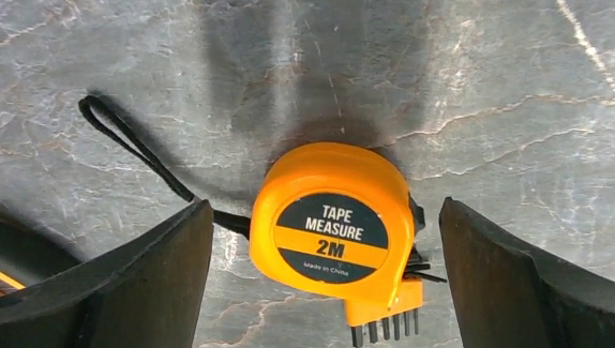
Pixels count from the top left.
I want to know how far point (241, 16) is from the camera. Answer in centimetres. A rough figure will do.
14 centimetres
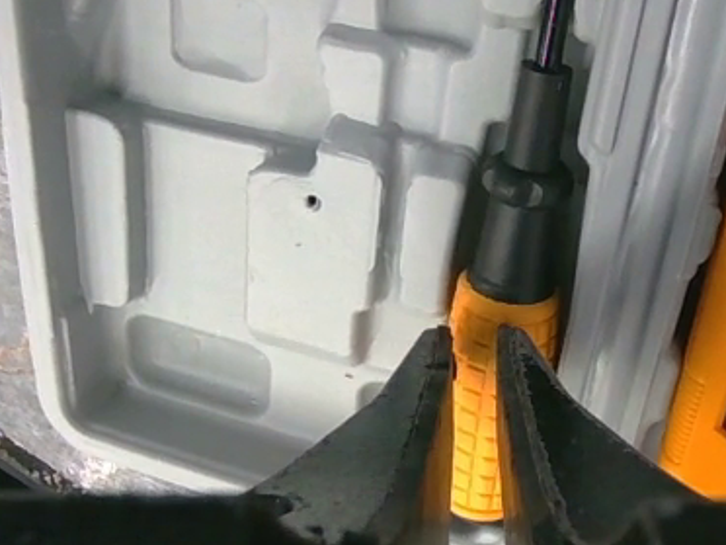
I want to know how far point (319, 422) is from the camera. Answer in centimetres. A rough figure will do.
20 centimetres
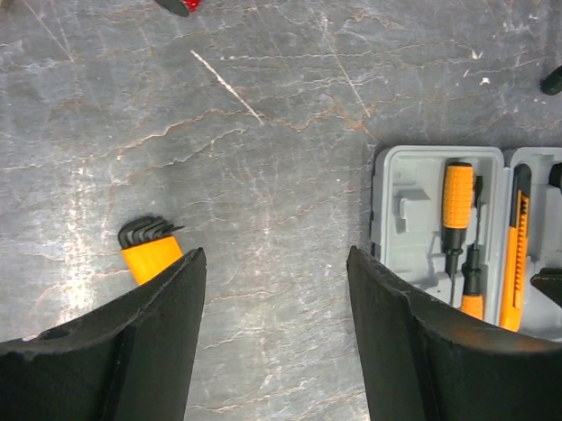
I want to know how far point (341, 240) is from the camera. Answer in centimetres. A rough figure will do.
32 centimetres
